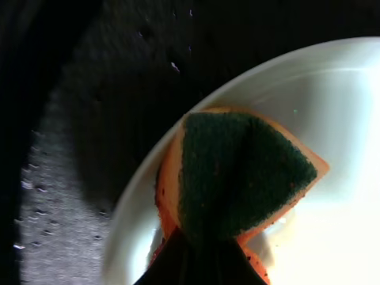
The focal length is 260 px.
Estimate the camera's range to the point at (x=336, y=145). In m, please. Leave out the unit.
0.106

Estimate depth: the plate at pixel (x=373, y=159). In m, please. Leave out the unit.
0.109

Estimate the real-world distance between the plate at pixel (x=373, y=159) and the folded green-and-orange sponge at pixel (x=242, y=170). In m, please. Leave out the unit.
0.068

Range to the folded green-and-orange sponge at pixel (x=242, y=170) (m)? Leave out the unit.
0.084

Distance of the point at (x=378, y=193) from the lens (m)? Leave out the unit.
0.114

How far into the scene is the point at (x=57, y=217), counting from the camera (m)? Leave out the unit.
0.099

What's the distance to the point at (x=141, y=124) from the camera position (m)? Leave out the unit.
0.094

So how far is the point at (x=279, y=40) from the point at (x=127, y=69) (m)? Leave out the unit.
0.056

